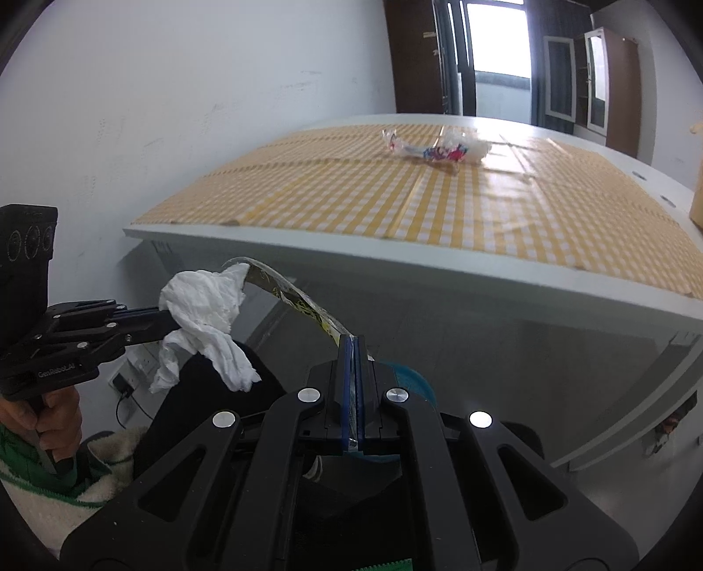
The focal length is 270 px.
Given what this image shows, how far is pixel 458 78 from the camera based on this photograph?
8.123 ft

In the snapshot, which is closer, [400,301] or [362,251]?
[362,251]

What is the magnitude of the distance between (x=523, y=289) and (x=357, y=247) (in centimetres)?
15.0

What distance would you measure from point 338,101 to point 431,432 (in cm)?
163.7

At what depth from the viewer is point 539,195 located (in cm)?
29.8

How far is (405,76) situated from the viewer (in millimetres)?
1958

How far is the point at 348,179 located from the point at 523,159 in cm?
38.7

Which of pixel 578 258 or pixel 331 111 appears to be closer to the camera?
pixel 578 258

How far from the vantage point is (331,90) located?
122.2 centimetres

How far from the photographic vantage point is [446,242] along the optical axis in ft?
0.762

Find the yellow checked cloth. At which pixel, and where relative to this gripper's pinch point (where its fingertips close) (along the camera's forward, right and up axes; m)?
(395,197), offset (0.191, 0.056, 0.136)

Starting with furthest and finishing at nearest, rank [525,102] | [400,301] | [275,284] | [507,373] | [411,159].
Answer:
1. [525,102]
2. [400,301]
3. [507,373]
4. [411,159]
5. [275,284]

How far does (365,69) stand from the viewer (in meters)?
1.511

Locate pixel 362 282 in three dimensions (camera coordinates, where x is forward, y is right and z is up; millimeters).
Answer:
(256, 12, -4)

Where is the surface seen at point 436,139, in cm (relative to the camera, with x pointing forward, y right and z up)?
(59.3, 21.9, 35.1)

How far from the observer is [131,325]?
11.8cm

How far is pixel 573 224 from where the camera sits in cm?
23.4

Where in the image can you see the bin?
(408, 382)

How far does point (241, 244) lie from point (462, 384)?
85.1 centimetres

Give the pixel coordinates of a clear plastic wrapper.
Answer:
(303, 303)
